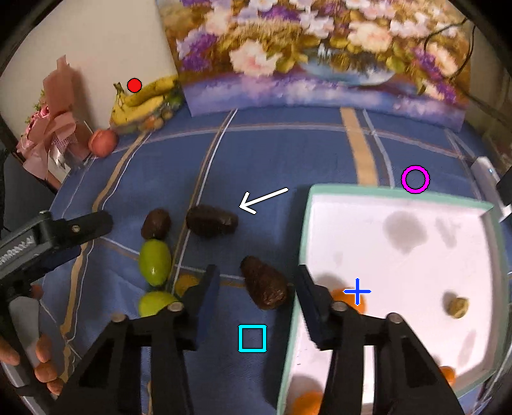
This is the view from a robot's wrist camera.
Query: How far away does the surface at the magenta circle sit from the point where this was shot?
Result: It's about 7.2 inches away.
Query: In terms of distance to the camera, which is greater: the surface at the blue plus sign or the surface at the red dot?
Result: It's the surface at the red dot.
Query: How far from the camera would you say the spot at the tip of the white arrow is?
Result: Close to 8.6 inches.
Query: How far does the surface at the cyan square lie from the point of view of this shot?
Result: 6.0 inches.
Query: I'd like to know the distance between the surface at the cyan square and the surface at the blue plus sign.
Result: About 3.9 inches apart.
